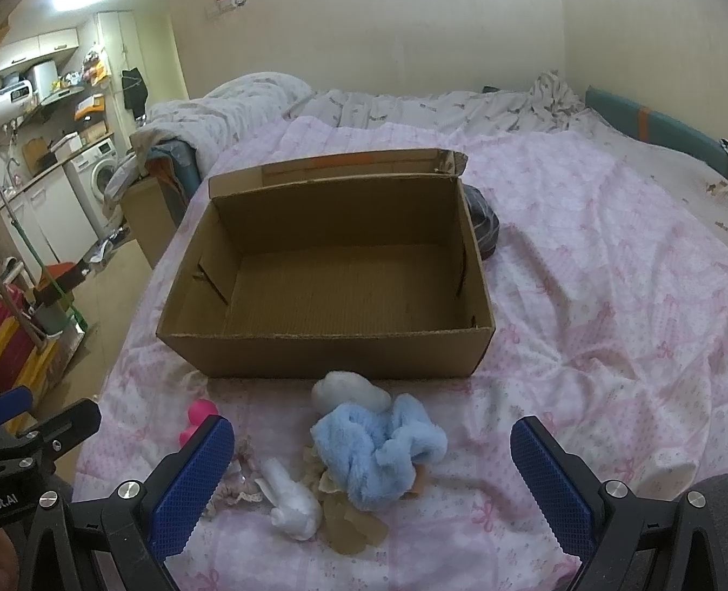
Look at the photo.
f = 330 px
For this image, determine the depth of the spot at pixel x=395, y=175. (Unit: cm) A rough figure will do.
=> 33
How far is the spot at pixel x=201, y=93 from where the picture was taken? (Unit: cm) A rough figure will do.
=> 146
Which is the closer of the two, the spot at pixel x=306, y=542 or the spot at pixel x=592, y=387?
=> spot at pixel x=306, y=542
